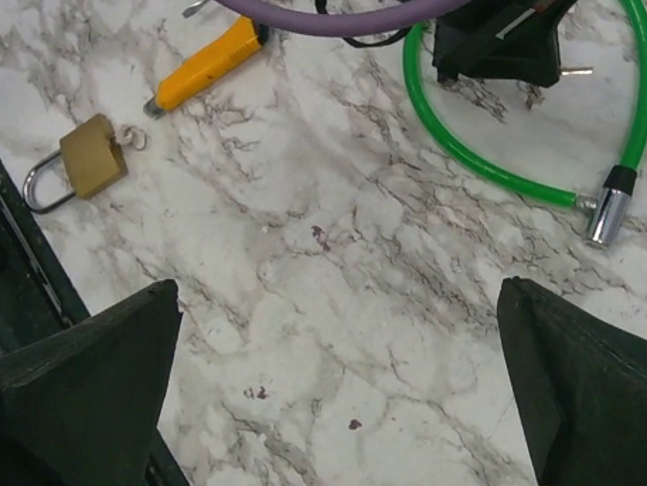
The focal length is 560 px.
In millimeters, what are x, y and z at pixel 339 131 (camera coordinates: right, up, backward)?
(13, 94, -462)

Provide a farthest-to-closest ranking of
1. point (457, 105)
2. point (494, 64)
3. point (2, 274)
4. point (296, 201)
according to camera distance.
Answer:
point (2, 274)
point (296, 201)
point (457, 105)
point (494, 64)

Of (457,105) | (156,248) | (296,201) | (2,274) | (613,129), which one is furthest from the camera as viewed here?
(2,274)

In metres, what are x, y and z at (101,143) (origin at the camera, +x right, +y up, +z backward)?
(-0.204, 0.091, -0.521)

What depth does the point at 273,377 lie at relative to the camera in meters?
0.45

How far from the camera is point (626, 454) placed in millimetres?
81

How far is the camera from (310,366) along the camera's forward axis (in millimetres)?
441

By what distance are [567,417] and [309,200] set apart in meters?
0.37

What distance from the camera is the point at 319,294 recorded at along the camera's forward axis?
0.45m

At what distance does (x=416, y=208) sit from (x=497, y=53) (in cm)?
14.0

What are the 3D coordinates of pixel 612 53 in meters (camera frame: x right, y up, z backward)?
(0.218, 0.143, -0.397)

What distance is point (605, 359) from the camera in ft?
0.29

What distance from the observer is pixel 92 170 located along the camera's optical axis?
52.1 centimetres

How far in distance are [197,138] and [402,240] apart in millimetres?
212

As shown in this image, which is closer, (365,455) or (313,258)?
(365,455)

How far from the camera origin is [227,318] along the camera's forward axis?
0.47m

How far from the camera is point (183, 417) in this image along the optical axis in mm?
471

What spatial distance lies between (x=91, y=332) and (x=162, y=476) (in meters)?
0.41

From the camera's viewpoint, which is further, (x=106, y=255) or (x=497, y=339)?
(x=106, y=255)

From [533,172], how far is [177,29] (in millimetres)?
357

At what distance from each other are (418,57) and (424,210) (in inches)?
4.99

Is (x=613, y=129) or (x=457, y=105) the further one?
(x=457, y=105)

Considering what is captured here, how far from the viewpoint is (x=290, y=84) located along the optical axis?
0.48 m
